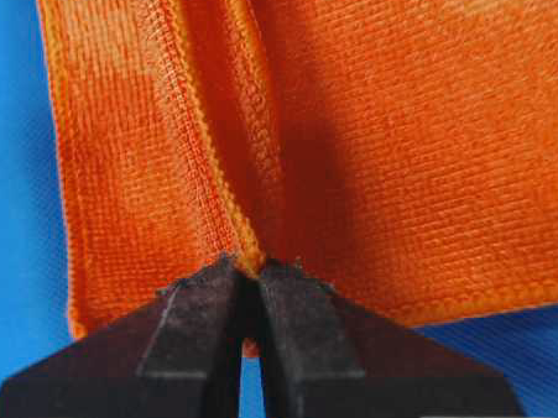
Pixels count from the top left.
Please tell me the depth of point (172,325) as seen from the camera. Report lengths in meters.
Approx. 0.112 m
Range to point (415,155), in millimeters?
Approx. 161 mm
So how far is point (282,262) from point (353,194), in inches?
Approx. 0.8 in
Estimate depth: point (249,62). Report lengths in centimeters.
Approx. 16.3 cm
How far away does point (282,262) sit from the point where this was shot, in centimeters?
Approx. 15.7 cm
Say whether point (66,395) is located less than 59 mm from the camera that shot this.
No
